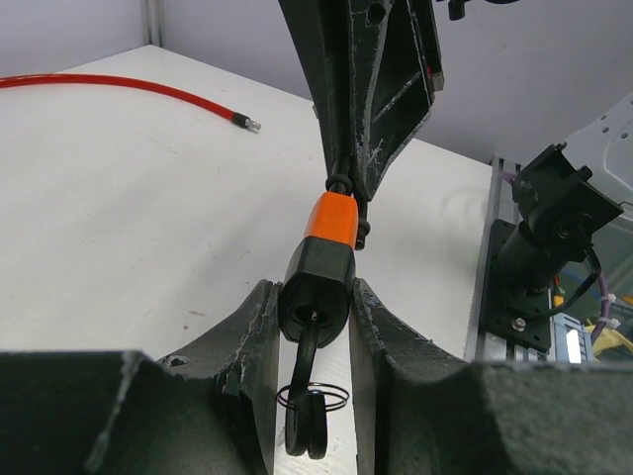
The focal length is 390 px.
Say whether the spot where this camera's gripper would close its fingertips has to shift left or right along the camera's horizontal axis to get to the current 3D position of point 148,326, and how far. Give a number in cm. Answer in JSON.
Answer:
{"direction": "left", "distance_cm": 14.1}

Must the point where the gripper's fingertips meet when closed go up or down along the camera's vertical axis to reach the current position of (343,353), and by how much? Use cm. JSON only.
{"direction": "down", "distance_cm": 8.0}

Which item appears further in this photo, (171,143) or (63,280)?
(171,143)

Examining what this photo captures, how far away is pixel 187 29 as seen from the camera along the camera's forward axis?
2.503ft

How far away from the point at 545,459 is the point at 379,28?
0.18 metres

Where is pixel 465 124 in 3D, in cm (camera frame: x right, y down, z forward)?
(25.9, -20.4, 67.3)

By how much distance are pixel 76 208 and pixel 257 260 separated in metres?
0.20

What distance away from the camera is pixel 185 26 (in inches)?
29.95

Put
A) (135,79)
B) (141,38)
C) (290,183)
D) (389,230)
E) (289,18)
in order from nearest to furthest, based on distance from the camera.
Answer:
1. (289,18)
2. (389,230)
3. (290,183)
4. (135,79)
5. (141,38)

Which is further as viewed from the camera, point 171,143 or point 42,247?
point 171,143

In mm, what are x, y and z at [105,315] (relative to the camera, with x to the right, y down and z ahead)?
(-178, 62, 324)

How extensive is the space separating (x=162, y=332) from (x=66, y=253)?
132 mm

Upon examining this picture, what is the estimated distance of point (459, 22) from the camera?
589 mm

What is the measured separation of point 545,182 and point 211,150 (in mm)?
405

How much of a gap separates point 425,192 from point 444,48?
254mm

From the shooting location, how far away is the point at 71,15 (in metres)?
0.64

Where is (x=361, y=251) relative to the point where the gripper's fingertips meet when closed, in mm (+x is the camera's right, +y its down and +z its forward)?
(50, -6, 289)

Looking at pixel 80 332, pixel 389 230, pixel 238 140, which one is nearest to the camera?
pixel 80 332

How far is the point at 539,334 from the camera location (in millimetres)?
388

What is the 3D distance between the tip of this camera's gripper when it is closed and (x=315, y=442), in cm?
5.5

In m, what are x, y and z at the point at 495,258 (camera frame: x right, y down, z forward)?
(0.209, 0.020, 0.453)

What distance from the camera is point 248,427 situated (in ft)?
0.23

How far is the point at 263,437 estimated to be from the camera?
0.09 metres

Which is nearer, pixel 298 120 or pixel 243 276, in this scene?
pixel 243 276

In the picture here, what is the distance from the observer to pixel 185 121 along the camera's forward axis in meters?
0.58

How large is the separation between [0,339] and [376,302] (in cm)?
32.0

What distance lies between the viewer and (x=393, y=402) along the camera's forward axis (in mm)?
52
